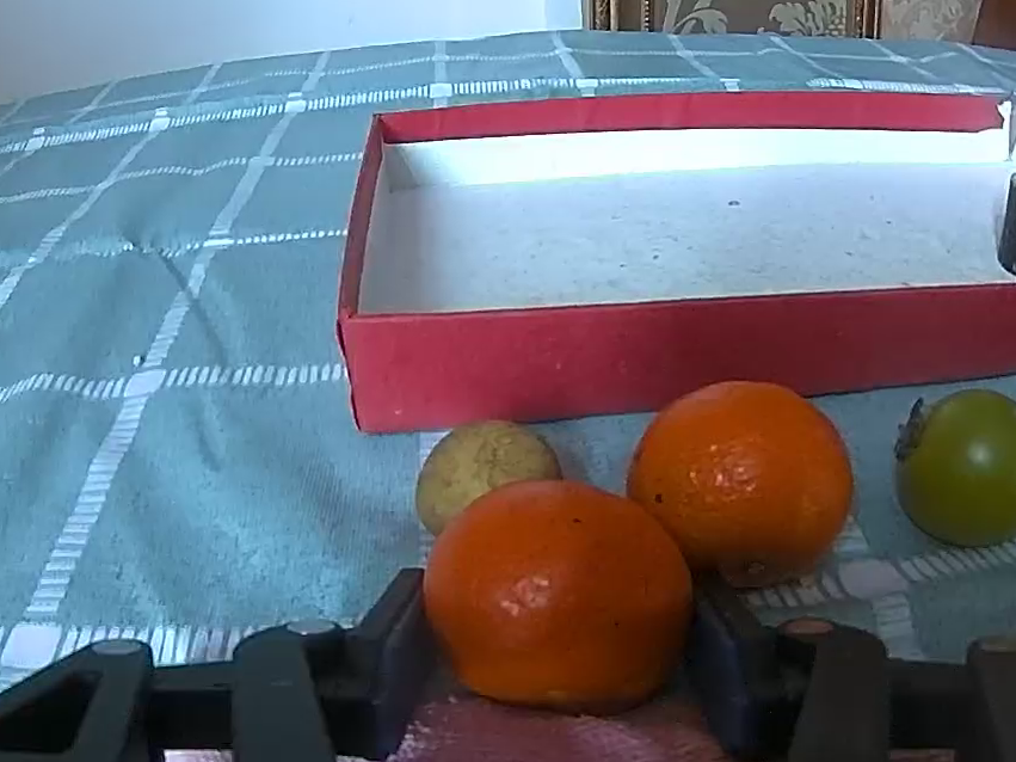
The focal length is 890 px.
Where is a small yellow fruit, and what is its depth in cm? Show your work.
Pixel: (490, 453)
Opposite edges: (415, 496), (540, 437)
Size in the image = sqrt((540 - 415)**2 + (496 - 437)**2) = 138 px
Actual size ~ 2.9 cm
Distance from the camera = focal length * actual size / size in the image = 890 * 2.9 / 138 = 18.7 cm
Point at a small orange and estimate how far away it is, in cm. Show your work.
Pixel: (556, 588)
Opposite edges: (425, 579), (690, 608)
Size in the image = sqrt((690 - 425)**2 + (608 - 579)**2) = 267 px
Actual size ~ 4.0 cm
Distance from the camera = focal length * actual size / size in the image = 890 * 4.0 / 267 = 13.3 cm
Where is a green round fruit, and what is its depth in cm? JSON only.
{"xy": [974, 459], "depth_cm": 17.0}
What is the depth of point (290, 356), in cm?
26.0
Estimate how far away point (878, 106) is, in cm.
38.7
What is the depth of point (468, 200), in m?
0.356
